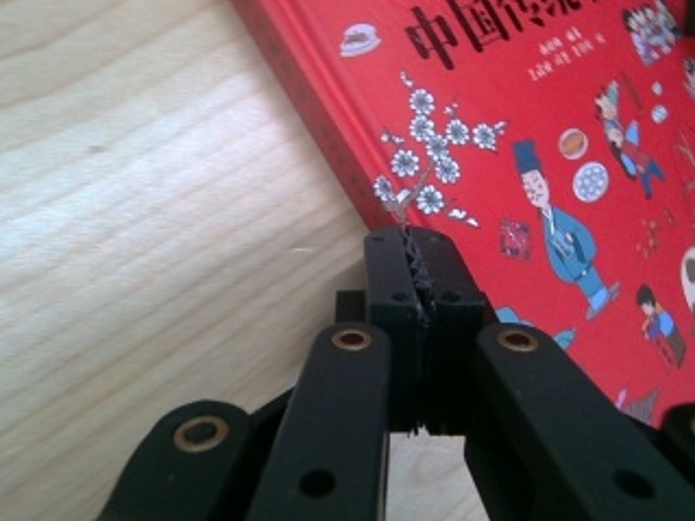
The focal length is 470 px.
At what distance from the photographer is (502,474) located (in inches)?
2.55

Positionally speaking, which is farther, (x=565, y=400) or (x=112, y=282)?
(x=112, y=282)

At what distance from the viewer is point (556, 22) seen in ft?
0.44

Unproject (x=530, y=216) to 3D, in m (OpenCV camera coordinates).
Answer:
(0.042, -0.010, 0.108)

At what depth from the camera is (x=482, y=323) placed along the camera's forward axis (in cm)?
7.5

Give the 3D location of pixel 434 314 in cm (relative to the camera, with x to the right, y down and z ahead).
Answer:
(1.4, 0.9, 7.4)

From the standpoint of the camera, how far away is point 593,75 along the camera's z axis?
13.7 centimetres

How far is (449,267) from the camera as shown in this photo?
8.3cm

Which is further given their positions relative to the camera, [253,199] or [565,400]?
[253,199]

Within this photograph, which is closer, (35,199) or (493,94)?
(35,199)

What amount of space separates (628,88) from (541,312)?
0.09m

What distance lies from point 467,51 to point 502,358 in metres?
0.08

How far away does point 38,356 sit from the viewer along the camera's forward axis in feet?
0.27

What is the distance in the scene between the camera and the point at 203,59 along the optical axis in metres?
0.10

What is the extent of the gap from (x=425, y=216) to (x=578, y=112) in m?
0.06

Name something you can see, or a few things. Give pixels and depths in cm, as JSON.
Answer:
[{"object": "red cover", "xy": [569, 129], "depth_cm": 12.4}]

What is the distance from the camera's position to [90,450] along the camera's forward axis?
82mm
